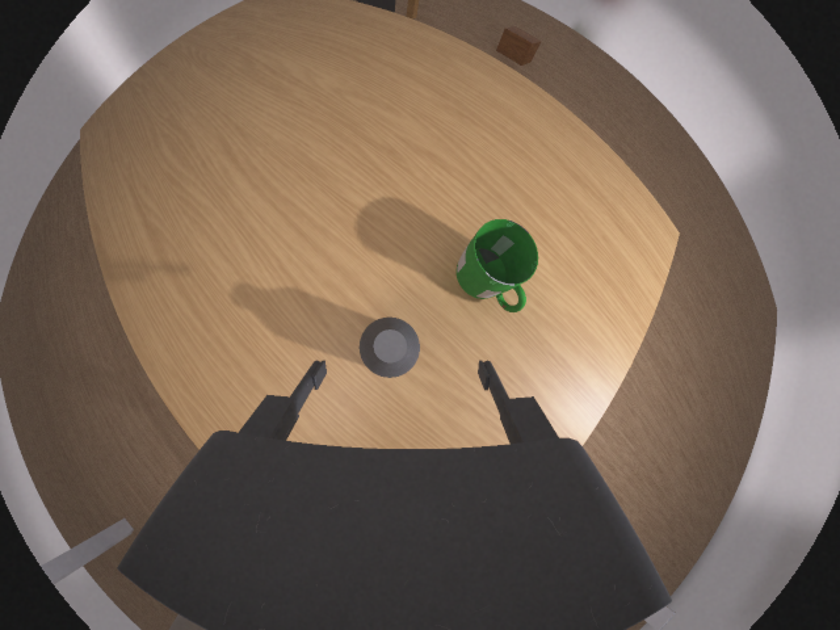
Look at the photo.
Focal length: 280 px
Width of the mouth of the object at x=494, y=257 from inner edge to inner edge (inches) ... 3
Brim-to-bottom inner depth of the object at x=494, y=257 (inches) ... 4
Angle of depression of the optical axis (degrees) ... 79
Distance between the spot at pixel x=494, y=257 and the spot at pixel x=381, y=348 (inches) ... 10
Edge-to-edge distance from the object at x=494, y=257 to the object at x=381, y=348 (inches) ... 4
